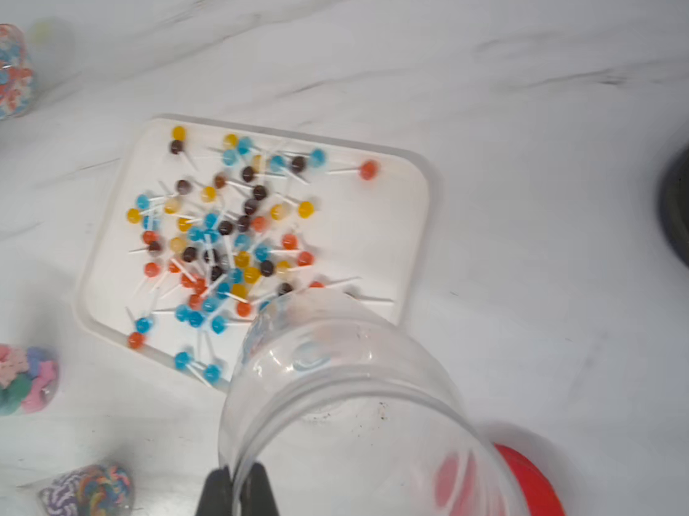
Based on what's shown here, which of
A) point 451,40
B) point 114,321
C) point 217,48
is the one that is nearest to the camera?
point 114,321

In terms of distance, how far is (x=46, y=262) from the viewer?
0.40 metres

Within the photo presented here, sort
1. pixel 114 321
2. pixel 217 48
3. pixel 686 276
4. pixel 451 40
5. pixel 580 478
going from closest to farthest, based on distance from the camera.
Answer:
pixel 580 478, pixel 686 276, pixel 114 321, pixel 451 40, pixel 217 48

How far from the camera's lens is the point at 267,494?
0.266 feet

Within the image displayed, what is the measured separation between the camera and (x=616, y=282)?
0.34m

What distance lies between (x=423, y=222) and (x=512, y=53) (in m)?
0.15

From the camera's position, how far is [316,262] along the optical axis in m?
0.36

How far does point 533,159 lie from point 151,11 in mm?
435

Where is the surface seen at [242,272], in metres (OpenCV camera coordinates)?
(-0.093, 0.012, 0.359)

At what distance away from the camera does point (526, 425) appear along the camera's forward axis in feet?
1.07

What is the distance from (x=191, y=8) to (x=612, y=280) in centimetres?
46.4

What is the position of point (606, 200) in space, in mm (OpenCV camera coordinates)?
(177, -39, 354)

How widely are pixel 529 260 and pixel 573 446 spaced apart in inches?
4.65

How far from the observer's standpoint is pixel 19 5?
496 mm

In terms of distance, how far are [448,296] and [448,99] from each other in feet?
0.52

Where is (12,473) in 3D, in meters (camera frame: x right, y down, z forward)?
(-0.334, 0.207, 0.349)

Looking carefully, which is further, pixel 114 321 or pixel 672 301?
pixel 114 321

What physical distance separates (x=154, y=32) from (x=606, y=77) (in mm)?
437

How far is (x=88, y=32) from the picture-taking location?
1.524 ft

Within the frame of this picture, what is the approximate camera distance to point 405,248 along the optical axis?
35.7 cm

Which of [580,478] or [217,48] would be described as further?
[217,48]

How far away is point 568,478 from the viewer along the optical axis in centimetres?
31.6
